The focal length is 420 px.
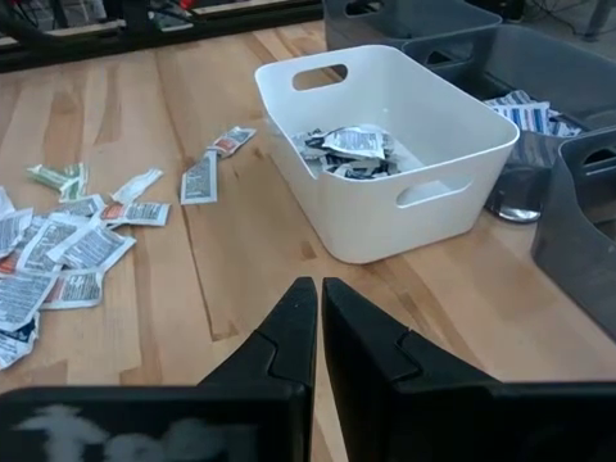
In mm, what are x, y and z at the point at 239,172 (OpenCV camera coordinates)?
(-65, -55, 394)

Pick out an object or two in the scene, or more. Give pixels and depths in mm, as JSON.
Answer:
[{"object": "white bin", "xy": [458, 139], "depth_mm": 334}]

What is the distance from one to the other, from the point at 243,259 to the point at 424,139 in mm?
197

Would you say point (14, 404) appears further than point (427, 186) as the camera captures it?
No

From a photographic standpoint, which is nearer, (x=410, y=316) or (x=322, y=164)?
(x=410, y=316)

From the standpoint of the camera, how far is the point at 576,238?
0.254 meters

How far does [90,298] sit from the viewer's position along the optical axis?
0.284 metres

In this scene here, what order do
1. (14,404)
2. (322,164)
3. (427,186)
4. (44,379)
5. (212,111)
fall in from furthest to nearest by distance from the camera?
(212,111)
(322,164)
(427,186)
(44,379)
(14,404)

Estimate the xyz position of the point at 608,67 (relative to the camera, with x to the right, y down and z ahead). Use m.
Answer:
(0.246, -0.134, 0.353)

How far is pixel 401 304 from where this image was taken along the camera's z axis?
27.8cm

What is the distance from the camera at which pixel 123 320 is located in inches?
10.73

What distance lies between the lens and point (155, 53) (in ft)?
2.093

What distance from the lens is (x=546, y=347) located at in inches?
9.98

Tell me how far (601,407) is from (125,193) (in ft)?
1.269

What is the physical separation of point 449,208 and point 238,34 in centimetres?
55.2

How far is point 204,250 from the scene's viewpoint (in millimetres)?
318

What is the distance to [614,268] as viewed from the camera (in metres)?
0.236

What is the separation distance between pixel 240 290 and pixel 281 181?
0.128 m
